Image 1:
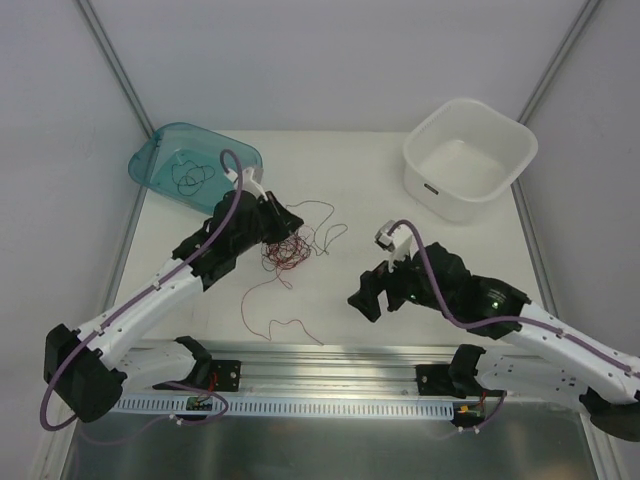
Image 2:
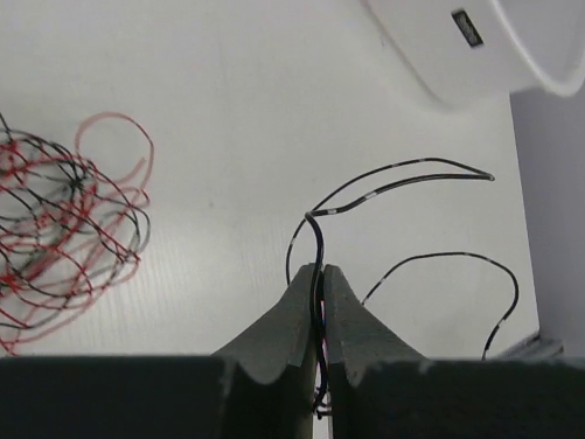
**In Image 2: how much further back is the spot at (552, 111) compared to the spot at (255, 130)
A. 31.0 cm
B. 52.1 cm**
A

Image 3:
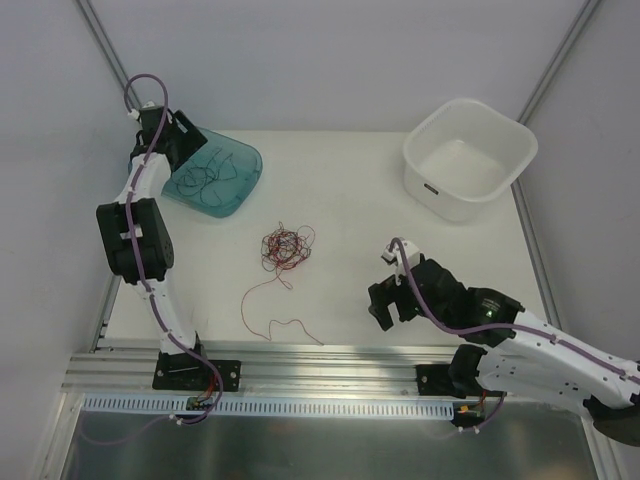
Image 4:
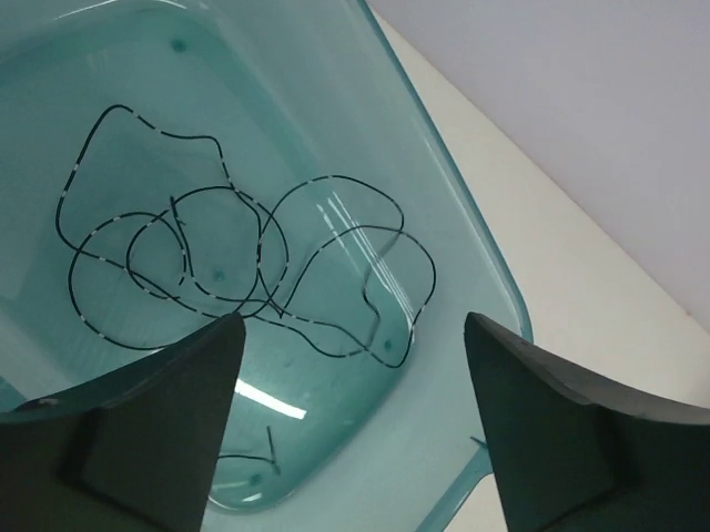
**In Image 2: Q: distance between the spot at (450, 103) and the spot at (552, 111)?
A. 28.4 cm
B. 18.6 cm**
A

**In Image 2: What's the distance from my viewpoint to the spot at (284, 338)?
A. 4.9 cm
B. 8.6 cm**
B

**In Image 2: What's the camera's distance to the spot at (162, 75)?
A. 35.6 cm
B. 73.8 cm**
A

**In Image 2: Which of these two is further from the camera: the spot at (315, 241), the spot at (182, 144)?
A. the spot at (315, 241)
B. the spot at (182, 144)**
A

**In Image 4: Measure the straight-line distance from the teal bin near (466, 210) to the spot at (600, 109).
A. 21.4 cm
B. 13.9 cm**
B

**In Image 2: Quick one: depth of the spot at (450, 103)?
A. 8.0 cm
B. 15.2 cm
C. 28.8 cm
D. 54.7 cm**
D

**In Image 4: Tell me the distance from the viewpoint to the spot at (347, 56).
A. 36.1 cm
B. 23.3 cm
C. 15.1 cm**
B

